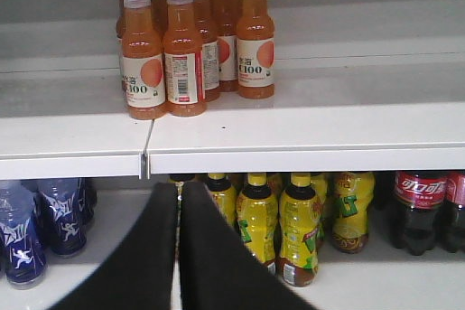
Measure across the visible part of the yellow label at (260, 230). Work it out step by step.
Physical size ≈ 5.4 cm
Edge pixels: (240, 230), (273, 231)
Size in pixels = sqrt((273 - 240)^2 + (231 - 230)^2) = 33 px
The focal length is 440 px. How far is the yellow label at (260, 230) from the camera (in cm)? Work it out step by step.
Distance = focal length * physical size / size in pixels = 440 * 5.4 / 33 = 72.0 cm
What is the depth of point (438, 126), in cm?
62.6
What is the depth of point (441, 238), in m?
0.804
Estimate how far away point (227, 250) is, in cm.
8.2
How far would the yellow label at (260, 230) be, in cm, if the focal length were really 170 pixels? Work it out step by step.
Distance = focal length * physical size / size in pixels = 170 * 5.4 / 33 = 27.8 cm
